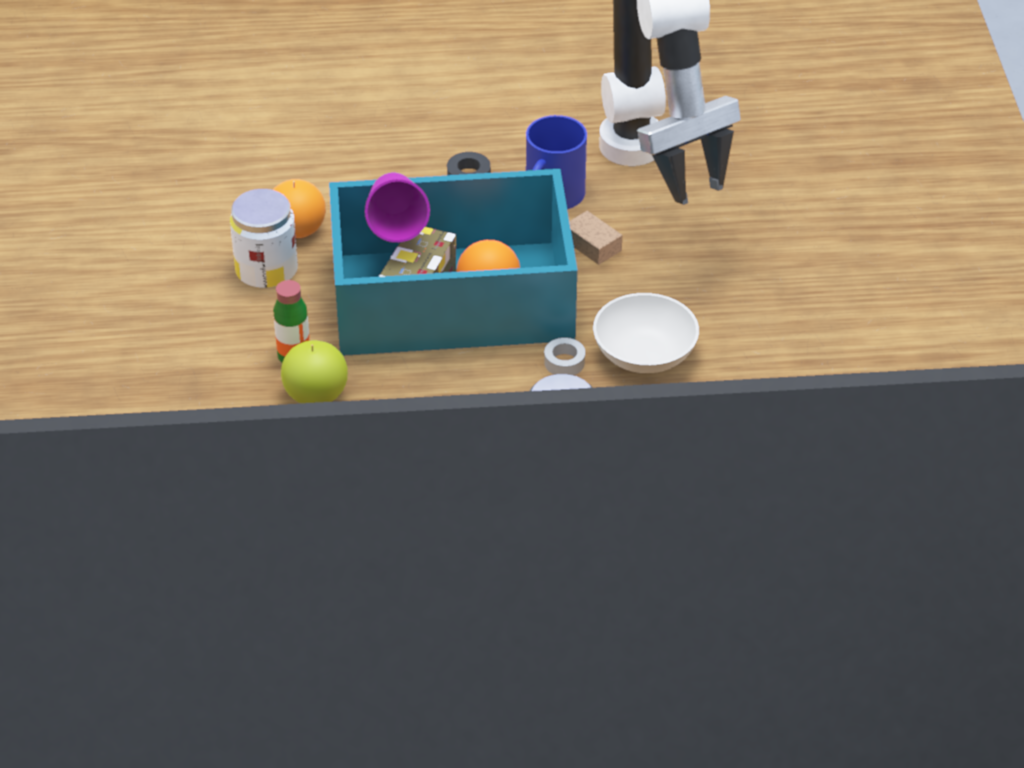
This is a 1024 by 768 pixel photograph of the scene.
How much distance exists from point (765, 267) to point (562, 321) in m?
0.308

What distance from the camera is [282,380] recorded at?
2.893 metres

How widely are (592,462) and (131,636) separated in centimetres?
56.7

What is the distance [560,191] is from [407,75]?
18.73 inches

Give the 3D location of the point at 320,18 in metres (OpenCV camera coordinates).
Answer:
(-0.285, -0.543, 3.504)

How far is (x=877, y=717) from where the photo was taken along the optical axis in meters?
2.862

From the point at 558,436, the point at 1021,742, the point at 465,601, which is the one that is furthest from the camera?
the point at 1021,742

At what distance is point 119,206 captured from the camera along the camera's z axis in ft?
10.472

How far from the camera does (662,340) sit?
117.96 inches

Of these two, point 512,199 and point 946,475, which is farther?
point 512,199

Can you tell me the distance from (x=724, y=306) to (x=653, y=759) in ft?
1.943

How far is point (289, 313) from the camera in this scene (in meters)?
2.910

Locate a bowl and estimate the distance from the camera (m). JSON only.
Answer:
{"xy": [646, 332], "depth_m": 3.007}

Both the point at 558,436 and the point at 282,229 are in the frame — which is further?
the point at 282,229

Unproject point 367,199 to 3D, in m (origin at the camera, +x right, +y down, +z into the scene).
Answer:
(-0.181, -0.231, 2.948)

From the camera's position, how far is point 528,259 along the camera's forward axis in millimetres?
3110

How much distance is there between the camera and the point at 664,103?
3200mm

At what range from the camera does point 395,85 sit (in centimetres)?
338.7
